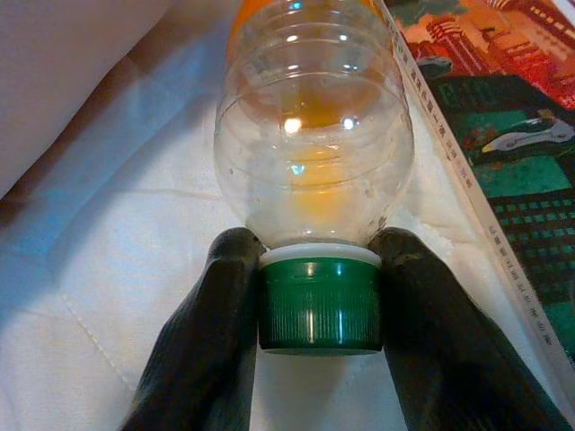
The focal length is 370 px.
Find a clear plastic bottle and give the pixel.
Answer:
(314, 135)

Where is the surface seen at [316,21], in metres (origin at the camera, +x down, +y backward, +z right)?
(-0.053, -0.100, 0.008)

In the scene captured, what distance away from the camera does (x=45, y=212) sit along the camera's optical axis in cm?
13.0

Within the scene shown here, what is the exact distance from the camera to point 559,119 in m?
0.119

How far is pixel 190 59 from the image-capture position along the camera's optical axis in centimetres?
15.0

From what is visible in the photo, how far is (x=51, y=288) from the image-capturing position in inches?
4.77

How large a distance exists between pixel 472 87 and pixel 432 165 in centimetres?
3.3

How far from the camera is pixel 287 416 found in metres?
0.095

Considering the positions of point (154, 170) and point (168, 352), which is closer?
point (168, 352)

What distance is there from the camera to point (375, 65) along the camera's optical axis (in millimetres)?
105

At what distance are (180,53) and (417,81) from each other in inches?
3.75

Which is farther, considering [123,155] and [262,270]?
[123,155]

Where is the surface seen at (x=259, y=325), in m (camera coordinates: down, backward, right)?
(0.025, -0.082, -0.006)

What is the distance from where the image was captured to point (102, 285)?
120 millimetres

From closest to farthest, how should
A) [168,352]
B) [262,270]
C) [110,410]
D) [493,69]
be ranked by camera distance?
[168,352] < [262,270] < [110,410] < [493,69]

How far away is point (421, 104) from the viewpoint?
0.133m

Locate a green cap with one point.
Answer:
(319, 306)

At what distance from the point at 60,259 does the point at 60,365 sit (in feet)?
0.112

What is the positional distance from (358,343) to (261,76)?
7.1 cm
